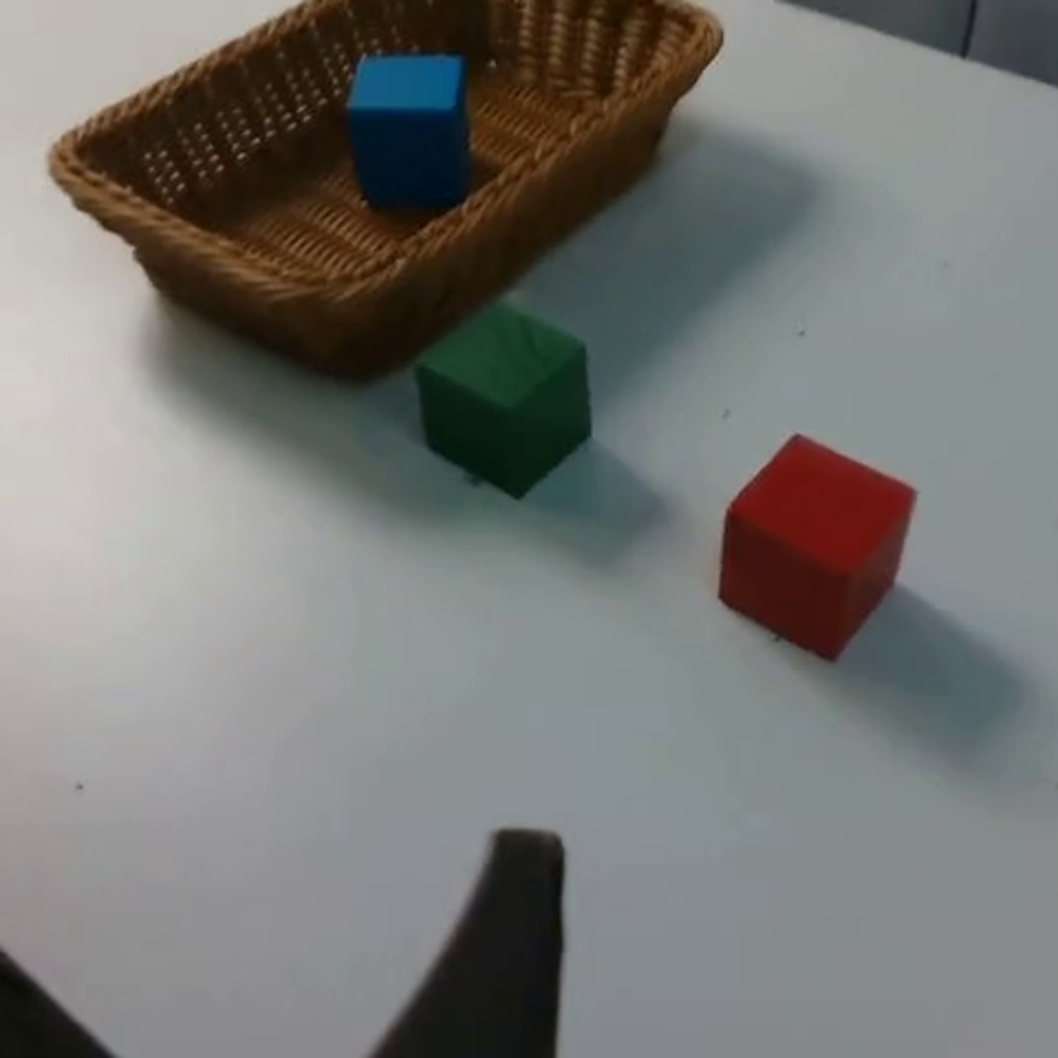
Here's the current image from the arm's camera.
Which way would a fan aimed from the green cube at pixel [505, 391] at the red cube at pixel [818, 527] push the air, right or left as seen by the camera? right
For someone behind the camera facing the same way, is the basket at pixel [214, 170] on their right-hand side? no
Moving a pointer leftward across the image, is the red cube at pixel [818, 527] reached after the blue cube at pixel [406, 111]? no
